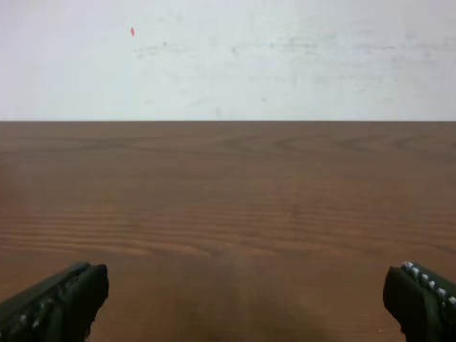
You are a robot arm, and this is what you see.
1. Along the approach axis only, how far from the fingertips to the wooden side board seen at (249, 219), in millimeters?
233 mm more.
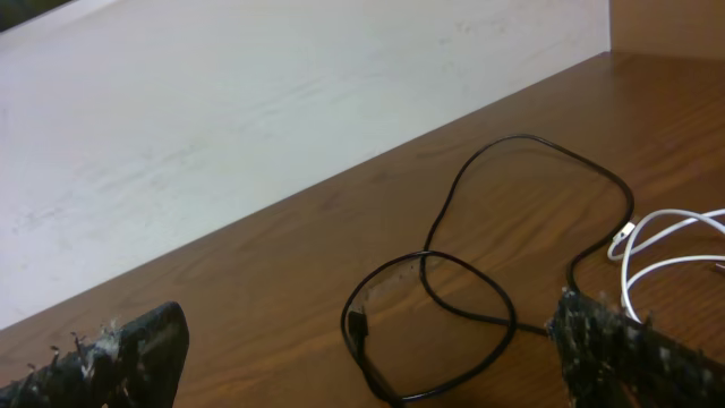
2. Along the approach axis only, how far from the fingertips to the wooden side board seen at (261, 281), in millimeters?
295 mm more.
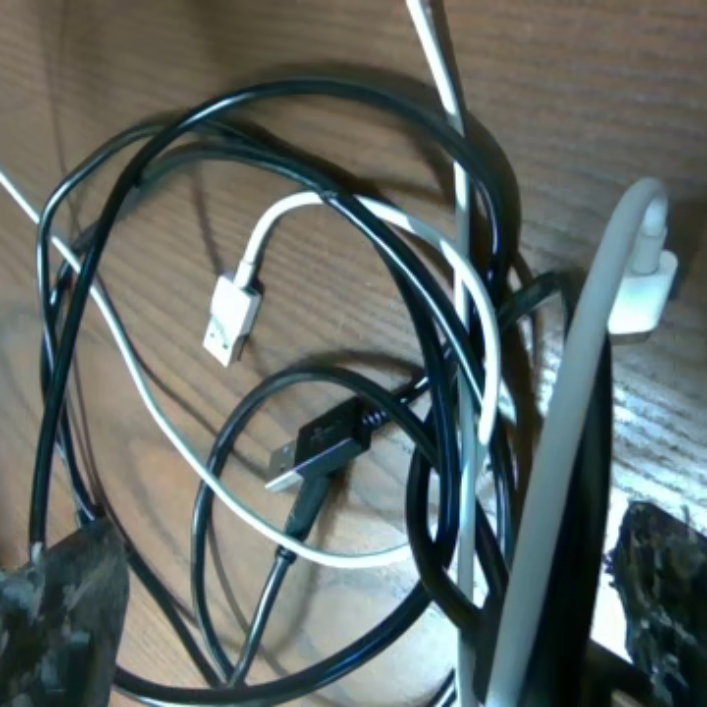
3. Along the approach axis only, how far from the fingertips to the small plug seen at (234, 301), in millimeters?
106 mm more.
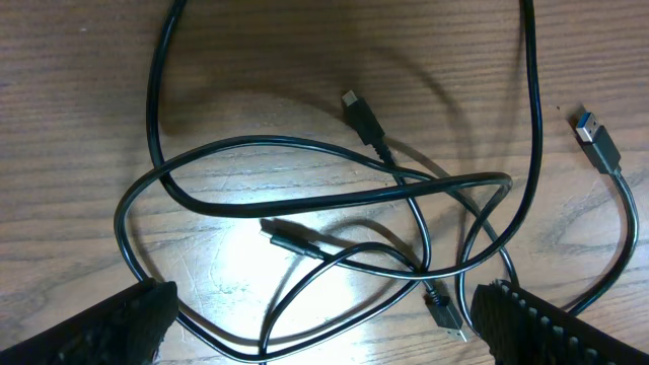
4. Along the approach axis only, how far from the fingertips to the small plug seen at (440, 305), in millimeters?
71 mm more.
